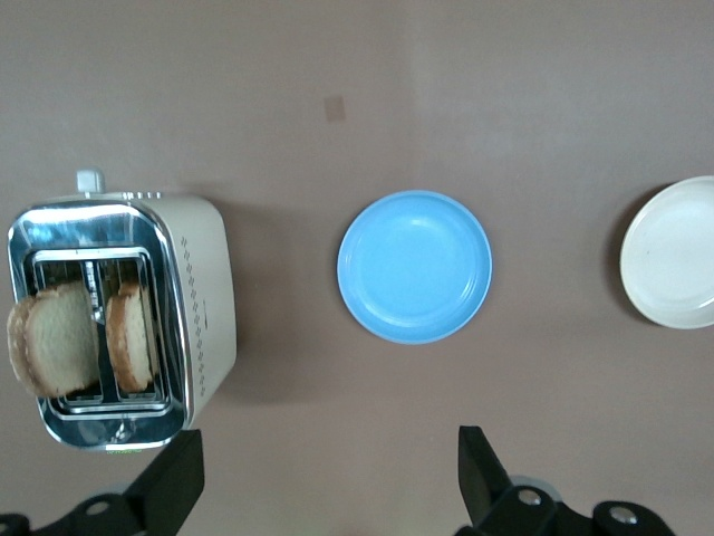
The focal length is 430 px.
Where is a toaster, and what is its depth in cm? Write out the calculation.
Pixel: (100, 239)
Opposite edges: (109, 193), (145, 446)
Size in the image = √((145 − 109)² + (446 − 193)²) = 256 px
Real size ≈ 24.8 cm
Depth = focal length × real size / size in the image = 430 × 24.8 / 256 = 41.7 cm
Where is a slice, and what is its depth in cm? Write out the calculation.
Pixel: (52, 340)
Opposite edges: (42, 290), (63, 394)
Size in the image = √((63 − 42)² + (394 − 290)²) = 106 px
Real size ≈ 9.7 cm
Depth = focal length × real size / size in the image = 430 × 9.7 / 106 = 39.3 cm
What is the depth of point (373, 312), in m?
0.579
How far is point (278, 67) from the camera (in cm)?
53.1
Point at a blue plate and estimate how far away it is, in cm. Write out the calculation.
Pixel: (415, 251)
Opposite edges: (337, 267), (491, 267)
Size in the image = 491 − 337 = 154 px
Real size ≈ 19.9 cm
Depth = focal length × real size / size in the image = 430 × 19.9 / 154 = 55.6 cm
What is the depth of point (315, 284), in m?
0.583
